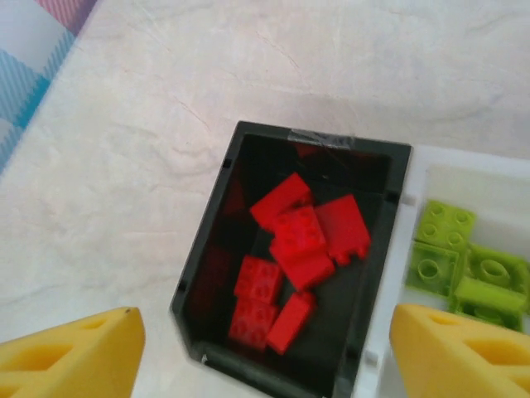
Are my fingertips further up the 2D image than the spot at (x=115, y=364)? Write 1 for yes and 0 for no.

1

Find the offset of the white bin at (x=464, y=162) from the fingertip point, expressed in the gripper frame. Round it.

right 11 cm, up 1 cm and forward 10 cm

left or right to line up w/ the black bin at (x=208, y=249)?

left

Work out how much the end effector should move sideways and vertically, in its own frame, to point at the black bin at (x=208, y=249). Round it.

left 4 cm and down 6 cm

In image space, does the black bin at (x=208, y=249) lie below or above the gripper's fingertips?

above

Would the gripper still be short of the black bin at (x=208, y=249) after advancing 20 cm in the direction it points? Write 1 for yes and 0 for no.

0

